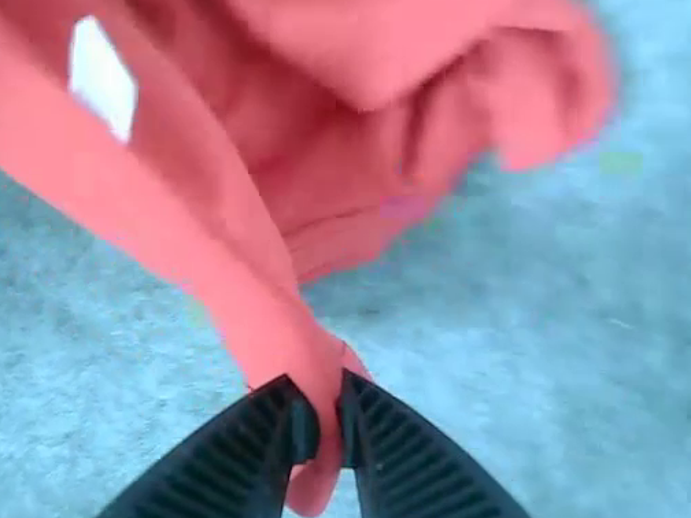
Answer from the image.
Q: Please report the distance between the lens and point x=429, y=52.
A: Approx. 0.18 m.
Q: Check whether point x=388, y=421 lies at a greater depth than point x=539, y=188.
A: No.
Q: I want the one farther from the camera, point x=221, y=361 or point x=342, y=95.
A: Point x=221, y=361.
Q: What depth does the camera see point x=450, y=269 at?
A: Approx. 0.22 m.
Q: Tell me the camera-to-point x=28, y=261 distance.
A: Approx. 0.22 m.
